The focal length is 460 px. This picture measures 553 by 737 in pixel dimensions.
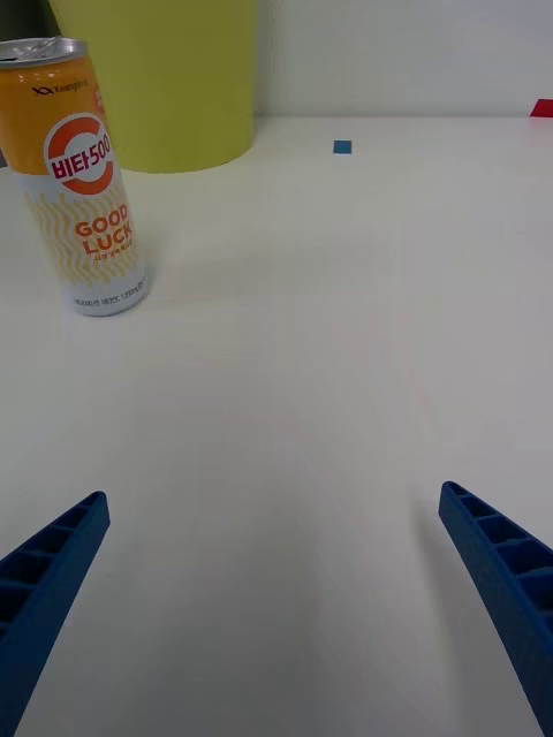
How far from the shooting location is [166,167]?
43.0 cm

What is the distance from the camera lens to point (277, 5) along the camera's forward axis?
47.5 centimetres

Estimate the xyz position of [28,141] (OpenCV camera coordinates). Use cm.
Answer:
(-10.8, -10.3, 19.8)

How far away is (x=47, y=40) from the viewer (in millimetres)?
211

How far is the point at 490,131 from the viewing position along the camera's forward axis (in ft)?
1.63

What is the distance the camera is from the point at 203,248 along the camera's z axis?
1.084 feet

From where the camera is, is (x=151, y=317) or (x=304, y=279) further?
(x=304, y=279)

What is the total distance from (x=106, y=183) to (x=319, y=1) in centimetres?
40.6

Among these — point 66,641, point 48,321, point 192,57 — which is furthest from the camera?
point 192,57

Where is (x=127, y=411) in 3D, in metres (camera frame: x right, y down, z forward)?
(-0.070, 0.019, 0.220)

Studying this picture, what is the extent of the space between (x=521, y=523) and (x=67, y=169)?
249 millimetres

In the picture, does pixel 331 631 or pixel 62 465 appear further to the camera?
pixel 62 465

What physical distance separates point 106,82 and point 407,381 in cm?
35.9

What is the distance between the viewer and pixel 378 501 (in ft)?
0.60

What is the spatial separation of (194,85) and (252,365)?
0.29 m

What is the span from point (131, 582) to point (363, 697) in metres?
0.09

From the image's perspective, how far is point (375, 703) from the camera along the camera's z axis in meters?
0.14

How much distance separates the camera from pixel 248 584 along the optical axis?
16.1 centimetres

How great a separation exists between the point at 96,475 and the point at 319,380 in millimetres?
114

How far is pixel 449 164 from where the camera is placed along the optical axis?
435mm

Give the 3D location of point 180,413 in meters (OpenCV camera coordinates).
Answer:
(-0.044, 0.020, 0.218)

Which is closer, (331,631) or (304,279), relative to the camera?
(331,631)

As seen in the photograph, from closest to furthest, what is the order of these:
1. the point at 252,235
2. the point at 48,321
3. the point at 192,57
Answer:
the point at 48,321
the point at 252,235
the point at 192,57
